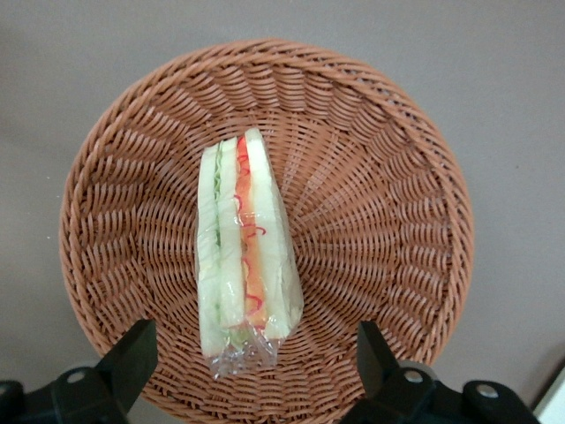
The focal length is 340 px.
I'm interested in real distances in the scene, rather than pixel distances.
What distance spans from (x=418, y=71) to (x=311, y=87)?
0.319ft

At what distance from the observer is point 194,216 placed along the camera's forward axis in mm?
282

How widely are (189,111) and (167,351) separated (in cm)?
19.5

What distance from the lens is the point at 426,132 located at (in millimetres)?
220

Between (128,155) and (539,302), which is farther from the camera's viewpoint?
(539,302)

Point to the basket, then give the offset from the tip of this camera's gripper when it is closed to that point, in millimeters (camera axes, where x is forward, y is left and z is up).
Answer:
[379, 176], offset (108, -87, 84)

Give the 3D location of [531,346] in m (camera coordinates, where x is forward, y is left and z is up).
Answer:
(0.309, -0.224, -0.118)

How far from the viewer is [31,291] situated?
30.9 centimetres

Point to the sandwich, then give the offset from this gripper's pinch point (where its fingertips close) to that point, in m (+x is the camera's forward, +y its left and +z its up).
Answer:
(243, 246), offset (0.027, 0.011, 0.036)

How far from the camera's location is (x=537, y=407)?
0.318m

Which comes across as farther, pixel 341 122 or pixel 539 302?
pixel 539 302

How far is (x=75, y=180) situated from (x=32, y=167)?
88mm

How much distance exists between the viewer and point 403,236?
0.908ft

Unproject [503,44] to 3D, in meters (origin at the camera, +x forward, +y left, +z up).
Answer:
(0.263, -0.169, 0.133)

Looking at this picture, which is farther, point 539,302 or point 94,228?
point 539,302

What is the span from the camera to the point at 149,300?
29.0 centimetres

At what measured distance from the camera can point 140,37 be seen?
267 millimetres

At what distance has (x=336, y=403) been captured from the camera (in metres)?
0.269

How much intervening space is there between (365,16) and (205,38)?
125 millimetres
